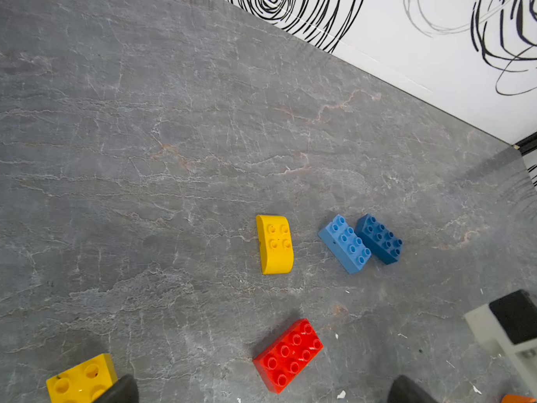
How big is the red oblong brick at (289,356) along its longest side?
[A] 2.6 in
[B] 1.4 in
Answer:
[A]
Measure how far the red oblong brick at (289,356) and the yellow square brick at (76,384) are from each other.
[A] 6.4 in
[B] 14.6 in
[C] 9.7 in
[D] 21.9 in
Answer:
[A]
Tell me the distance from the camera to the red oblong brick at (289,356).
[A] 29.3 in
[B] 9.6 in
[C] 13.9 in
[D] 20.2 in
Answer:
[B]
